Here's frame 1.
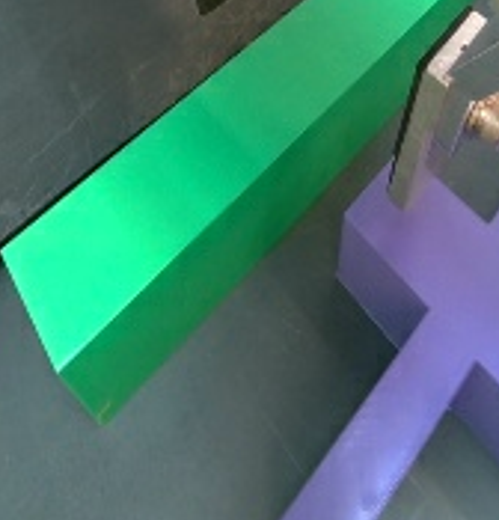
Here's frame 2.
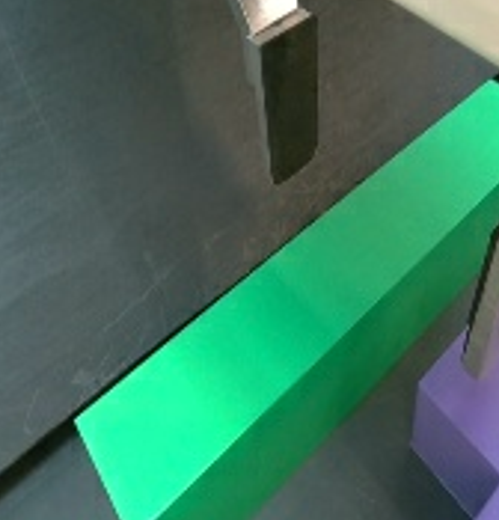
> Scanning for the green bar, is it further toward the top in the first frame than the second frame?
yes
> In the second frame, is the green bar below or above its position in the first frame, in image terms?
below
